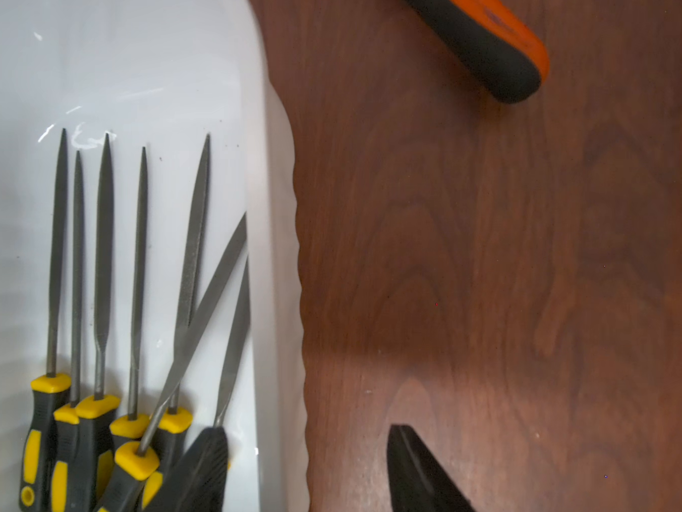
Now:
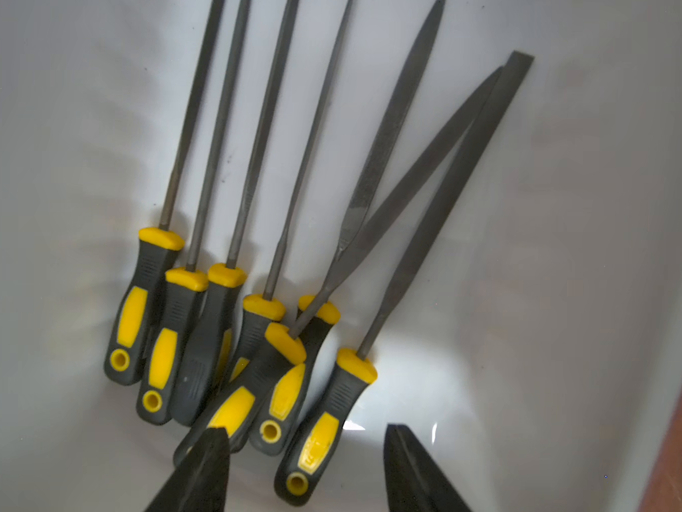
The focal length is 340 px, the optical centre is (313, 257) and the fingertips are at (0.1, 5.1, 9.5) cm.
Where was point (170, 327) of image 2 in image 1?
[62, 459]
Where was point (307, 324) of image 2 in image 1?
[153, 437]
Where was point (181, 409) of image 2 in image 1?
out of view
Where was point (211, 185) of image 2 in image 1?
[79, 331]
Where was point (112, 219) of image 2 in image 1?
[9, 377]
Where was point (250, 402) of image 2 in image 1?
out of view
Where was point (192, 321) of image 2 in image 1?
[75, 452]
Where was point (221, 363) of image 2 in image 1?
[104, 482]
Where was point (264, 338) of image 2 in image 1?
[115, 462]
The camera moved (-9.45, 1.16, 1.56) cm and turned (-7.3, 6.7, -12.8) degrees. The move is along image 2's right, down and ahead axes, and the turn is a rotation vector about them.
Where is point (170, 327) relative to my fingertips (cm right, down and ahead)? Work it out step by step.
Match in image 1: (62, 459)
Lens distortion: small
With the camera's turn undone = (62, 459) rotated by (7.3, -6.7, 12.8) degrees = (-25, 356)
Parallax in x = -25 - 170 = -195 px
Pixels from centre = -25 - 313 = -338 px
Depth = (focal length * move right - pixels from centre * move ahead) / parallax = (340 * (-9.45) - (-338) * 1.56) / (-195) = (-3213 - (-527.28)) / (-195) = -2685.72 / (-195) = 13.8 cm
Right of the camera ≈ -5.8 cm
Down from the camera ≈ 2.6 cm
From the fingertips = (right, down, depth) - fingertips = (-5.8, 2.6, 13.8) - (0.1, 5.1, 9.5) = (-5.9, -2.5, 4.3) cm
Would closing now pinch that exact spot? no
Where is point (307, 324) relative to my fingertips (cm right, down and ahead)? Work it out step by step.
Match in image 1: (153, 437)
Lens distortion: small
With the camera's turn undone = (153, 437) rotated by (7.3, -6.7, 12.8) degrees = (79, 351)
Parallax in x = 79 - 307 = -228 px
Pixels from centre = 79 - 313 = -234 px
Depth = (focal length * move right - pixels from centre * move ahead) / parallax = (340 * (-9.45) - (-234) * 1.56) / (-228) = (-3213 - (-365.04)) / (-228) = -2847.96 / (-228) = 12.5 cm
Right of the camera ≈ -0.2 cm
Down from the camera ≈ 2.3 cm
From the fingertips = (right, down, depth) - fingertips = (-0.2, 2.3, 12.5) - (0.1, 5.1, 9.5) = (-0.3, -2.8, 3.0) cm
Would closing now pinch that exact spot? no
